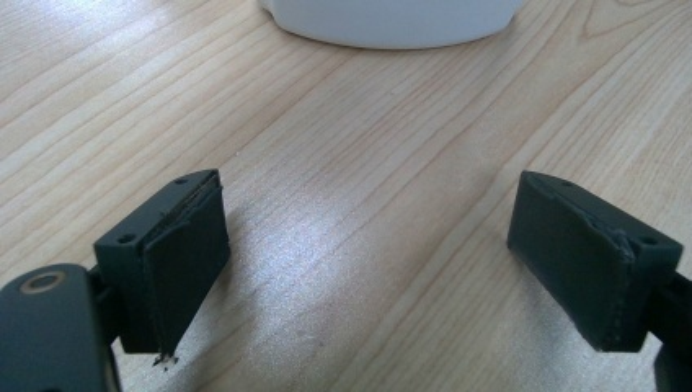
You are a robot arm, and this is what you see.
### Is point (374, 48) less than 70mm away from where the picture was taken?
no

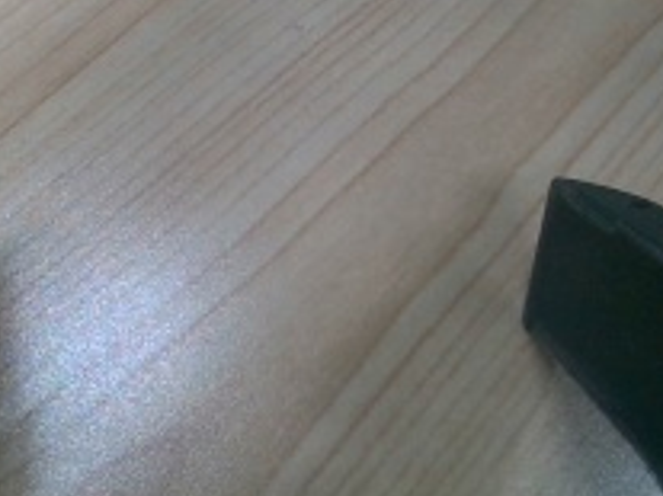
### Is point (302, 299) less than 200mm away from where the picture was taken?
yes

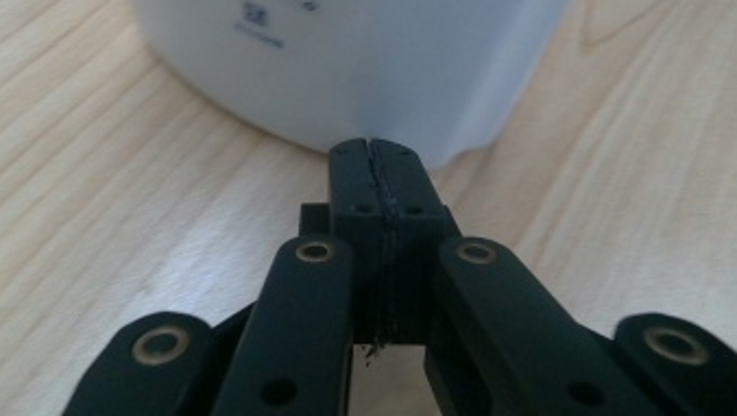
### Is point (703, 316) less than 170mm away from where the picture was taken?
yes

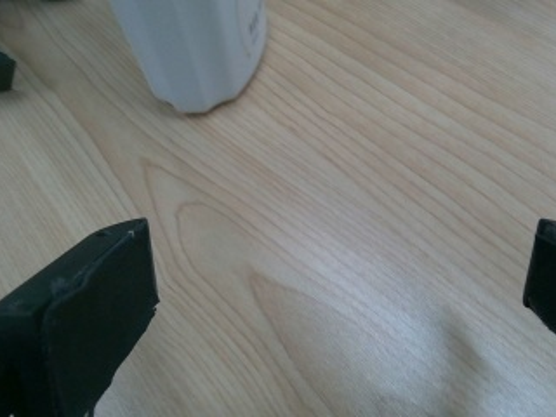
### Is point (468, 296) less than 300mm away from where the picture was taken?
yes

